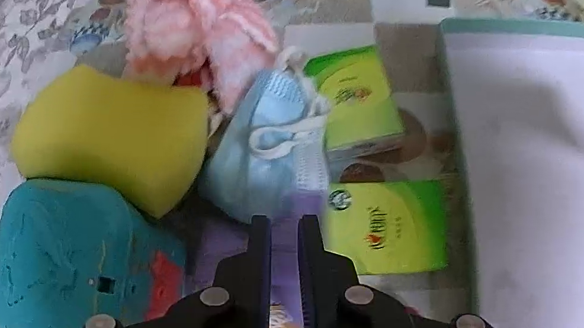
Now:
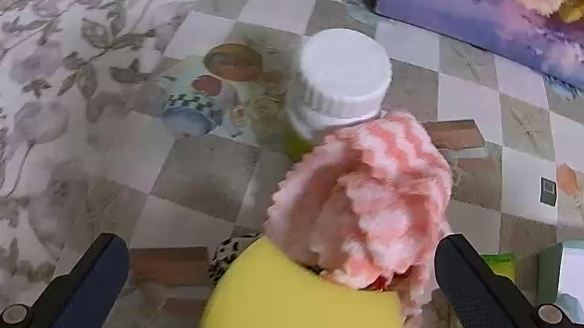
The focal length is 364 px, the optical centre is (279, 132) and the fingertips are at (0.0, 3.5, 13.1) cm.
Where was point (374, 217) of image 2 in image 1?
[155, 23]
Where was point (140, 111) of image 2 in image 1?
[55, 50]
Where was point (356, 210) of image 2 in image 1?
[145, 23]
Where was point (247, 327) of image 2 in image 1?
[51, 124]
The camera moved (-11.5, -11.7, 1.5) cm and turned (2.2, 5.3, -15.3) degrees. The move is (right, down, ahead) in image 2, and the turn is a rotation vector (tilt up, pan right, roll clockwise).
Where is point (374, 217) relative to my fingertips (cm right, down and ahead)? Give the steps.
In image 1: (155, 23)
Lens distortion: noticeable, but triangulation still works here
Without the rotation = (155, 23) rotated by (-2.2, -5.3, 15.3) degrees = (151, 1)
Shift in x = 151 - 374 = -223 px
Pixels from centre = 151 - 279 = -128 px
Depth = (focal length * move right - pixels from centre * move ahead) / shift = (364 * (-11.5) - (-128) * 1.5) / (-223) = (-4186 - (-192)) / (-223) = -3994 / (-223) = 17.9 cm
Right of the camera ≈ 4.9 cm
Down from the camera ≈ 4.4 cm
Offset = (right, down, depth) - fingertips = (4.9, 4.4, 17.9) - (0.0, 3.5, 13.1) = (4.9, 0.9, 4.8) cm
Would closing now pinch that exact spot? no
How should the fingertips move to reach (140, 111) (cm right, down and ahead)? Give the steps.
In image 1: (55, 50)
Lens distortion: too large to triangulate
Estimated depth ≈ 28.5 cm
Right of the camera ≈ -11.5 cm
Down from the camera ≈ -1.8 cm
Offset = (right, down, depth) - fingertips = (-11.5, -1.8, 28.5) - (0.0, 3.5, 13.1) = (-11.5, -5.3, 15.4) cm
Would closing now pinch that exact spot? no
